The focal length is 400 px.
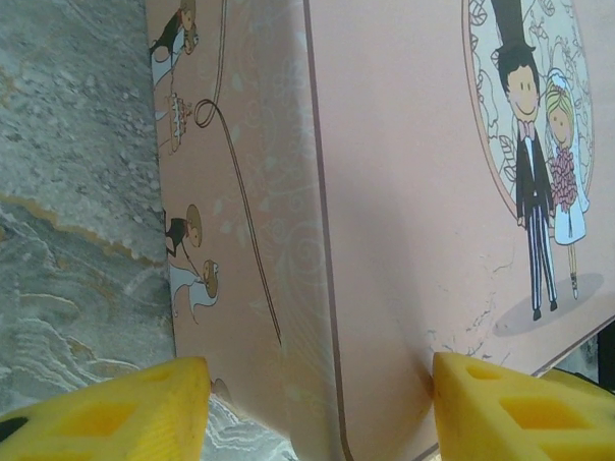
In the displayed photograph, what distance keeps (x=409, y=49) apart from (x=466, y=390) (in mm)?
77

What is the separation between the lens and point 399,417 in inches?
3.43

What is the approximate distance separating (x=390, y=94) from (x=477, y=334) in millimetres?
69

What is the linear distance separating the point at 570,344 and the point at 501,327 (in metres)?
0.058

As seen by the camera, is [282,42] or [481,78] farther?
[481,78]

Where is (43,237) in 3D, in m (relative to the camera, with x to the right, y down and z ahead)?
(-0.079, 0.002, 0.119)

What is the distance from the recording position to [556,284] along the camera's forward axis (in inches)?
5.85

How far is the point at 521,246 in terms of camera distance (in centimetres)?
13.1

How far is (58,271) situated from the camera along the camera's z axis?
121 mm

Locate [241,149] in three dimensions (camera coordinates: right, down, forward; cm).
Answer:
(-1.6, -2.0, 9.7)

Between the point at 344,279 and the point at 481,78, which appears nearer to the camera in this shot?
the point at 344,279

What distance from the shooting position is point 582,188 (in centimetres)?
17.2

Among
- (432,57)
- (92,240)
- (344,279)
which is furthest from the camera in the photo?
(92,240)

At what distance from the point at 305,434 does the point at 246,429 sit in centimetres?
9.0

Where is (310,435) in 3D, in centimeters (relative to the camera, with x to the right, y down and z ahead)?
(0.1, 4.1, 7.9)

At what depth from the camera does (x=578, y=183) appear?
16.9 centimetres

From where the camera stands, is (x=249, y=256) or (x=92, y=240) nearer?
(x=249, y=256)

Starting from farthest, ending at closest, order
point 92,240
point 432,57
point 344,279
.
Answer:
point 92,240
point 432,57
point 344,279

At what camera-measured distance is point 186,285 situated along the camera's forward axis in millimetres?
127

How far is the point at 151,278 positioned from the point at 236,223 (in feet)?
0.179

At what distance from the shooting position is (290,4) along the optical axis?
0.253 ft

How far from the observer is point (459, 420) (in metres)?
0.074
